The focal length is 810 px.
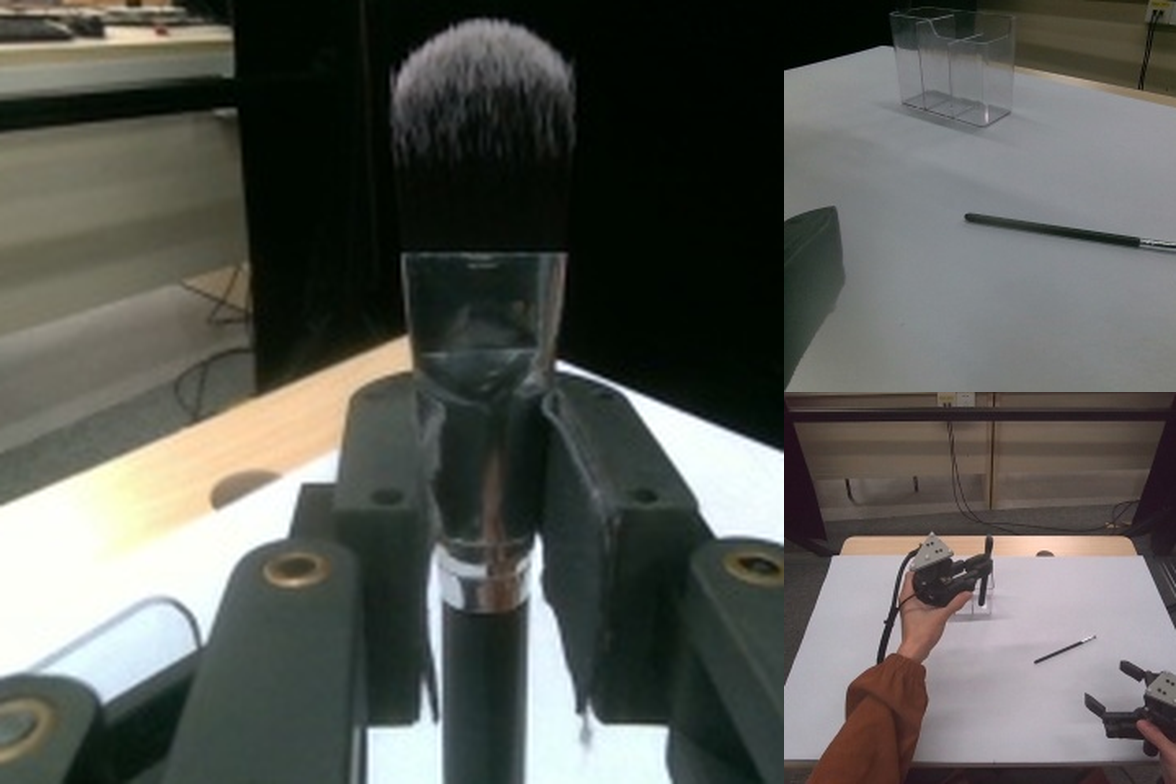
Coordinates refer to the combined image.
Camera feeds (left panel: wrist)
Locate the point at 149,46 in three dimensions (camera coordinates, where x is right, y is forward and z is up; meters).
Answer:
(-0.447, 1.497, 0.642)

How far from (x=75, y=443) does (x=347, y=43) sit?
990mm

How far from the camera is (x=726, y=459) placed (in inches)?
19.50

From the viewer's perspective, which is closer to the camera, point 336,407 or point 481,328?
point 481,328

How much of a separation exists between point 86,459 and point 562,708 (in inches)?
59.80

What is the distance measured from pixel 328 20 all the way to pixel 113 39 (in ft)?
1.55

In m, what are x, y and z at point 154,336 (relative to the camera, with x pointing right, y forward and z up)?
(-0.612, 2.093, 0.144)

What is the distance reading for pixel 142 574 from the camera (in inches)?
14.66

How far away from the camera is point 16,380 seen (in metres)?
1.82

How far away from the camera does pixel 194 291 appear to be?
223.4 centimetres

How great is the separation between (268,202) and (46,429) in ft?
2.50

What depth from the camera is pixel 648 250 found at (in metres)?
1.07

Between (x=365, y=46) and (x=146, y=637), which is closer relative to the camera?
(x=146, y=637)

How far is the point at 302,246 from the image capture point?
57.97 inches

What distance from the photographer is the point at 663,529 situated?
0.07 m

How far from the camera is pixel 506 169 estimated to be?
0.08 meters

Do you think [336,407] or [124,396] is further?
[124,396]

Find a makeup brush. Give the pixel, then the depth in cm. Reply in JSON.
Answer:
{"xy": [484, 344], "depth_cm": 8.1}
